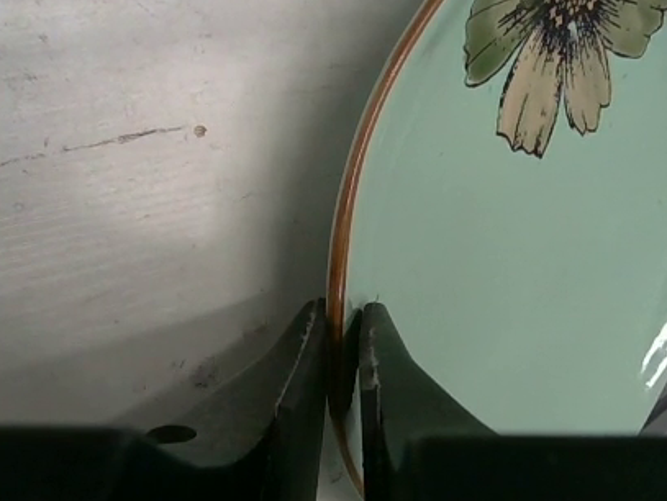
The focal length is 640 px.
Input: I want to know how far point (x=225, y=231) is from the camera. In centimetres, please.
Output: 14.5 centimetres
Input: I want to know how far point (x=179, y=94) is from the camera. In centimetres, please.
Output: 13.2 centimetres
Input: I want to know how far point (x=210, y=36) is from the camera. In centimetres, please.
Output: 13.3 centimetres
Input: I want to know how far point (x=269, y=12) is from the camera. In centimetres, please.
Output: 14.0 centimetres
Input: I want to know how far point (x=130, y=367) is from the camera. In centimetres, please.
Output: 13.8 centimetres
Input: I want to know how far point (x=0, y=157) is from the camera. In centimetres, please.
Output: 11.5 centimetres
